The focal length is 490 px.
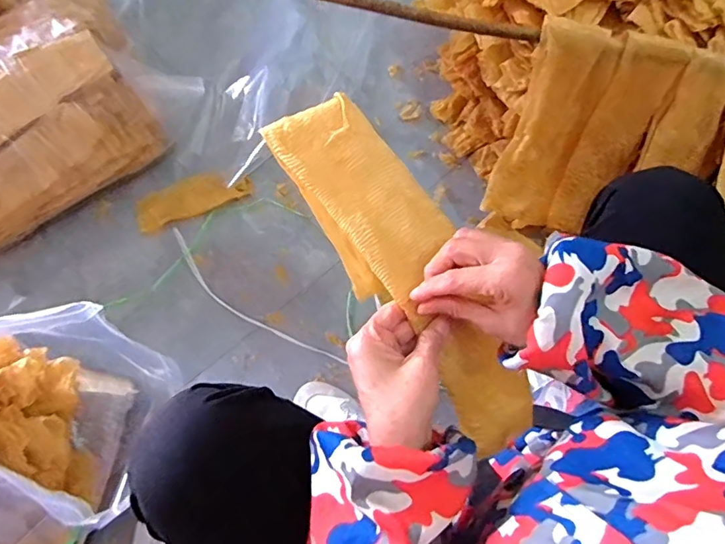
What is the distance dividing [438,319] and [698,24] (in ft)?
1.885

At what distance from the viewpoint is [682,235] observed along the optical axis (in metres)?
0.439

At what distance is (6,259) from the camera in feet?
2.787

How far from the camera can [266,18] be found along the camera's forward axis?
0.982 meters

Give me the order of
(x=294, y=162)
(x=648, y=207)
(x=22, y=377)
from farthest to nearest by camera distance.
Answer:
(x=22, y=377), (x=648, y=207), (x=294, y=162)

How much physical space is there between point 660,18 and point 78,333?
861 millimetres

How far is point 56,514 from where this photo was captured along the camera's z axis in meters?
0.467

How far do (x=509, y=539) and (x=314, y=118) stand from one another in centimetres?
32.8

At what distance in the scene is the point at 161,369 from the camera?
0.683 meters

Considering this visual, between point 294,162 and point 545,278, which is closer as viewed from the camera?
point 545,278

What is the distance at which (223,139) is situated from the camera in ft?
2.862

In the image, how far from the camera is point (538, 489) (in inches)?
11.84

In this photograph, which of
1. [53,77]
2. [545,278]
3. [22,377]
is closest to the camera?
[545,278]

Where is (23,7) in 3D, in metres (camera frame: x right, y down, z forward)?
(-0.487, -0.382, 0.748)

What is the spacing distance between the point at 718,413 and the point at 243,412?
1.134 feet

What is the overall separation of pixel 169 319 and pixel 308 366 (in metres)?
0.254

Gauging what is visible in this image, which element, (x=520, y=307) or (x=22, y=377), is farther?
(x=22, y=377)

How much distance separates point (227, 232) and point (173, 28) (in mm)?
460

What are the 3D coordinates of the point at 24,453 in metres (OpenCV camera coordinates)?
(-0.378, 0.204, 0.581)

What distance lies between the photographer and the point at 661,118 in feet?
2.010

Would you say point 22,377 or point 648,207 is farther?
point 22,377

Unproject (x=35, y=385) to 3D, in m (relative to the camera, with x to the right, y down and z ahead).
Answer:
(-0.386, 0.135, 0.613)

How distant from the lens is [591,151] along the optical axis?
2.248 feet
